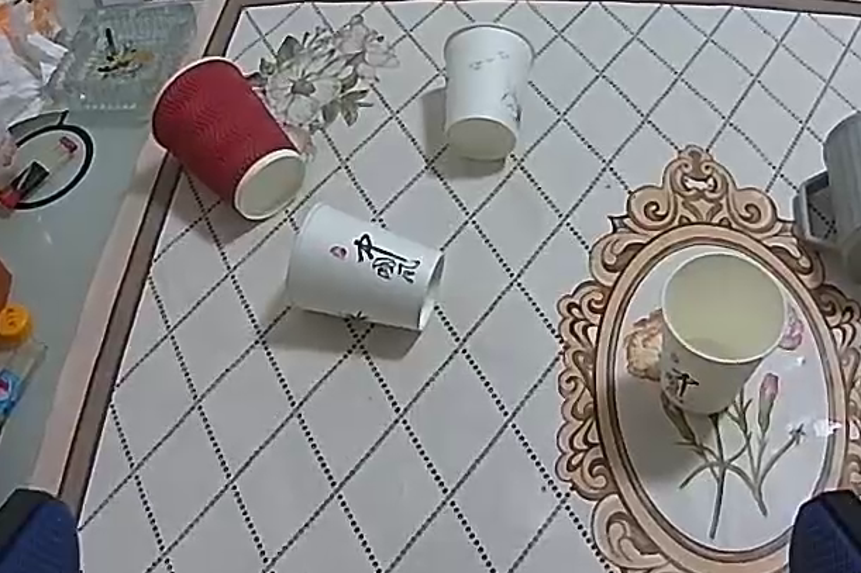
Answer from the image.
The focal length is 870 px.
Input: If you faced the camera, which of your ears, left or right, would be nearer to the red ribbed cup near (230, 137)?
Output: Right.
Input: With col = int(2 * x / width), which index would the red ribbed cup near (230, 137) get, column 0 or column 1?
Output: Column 0.
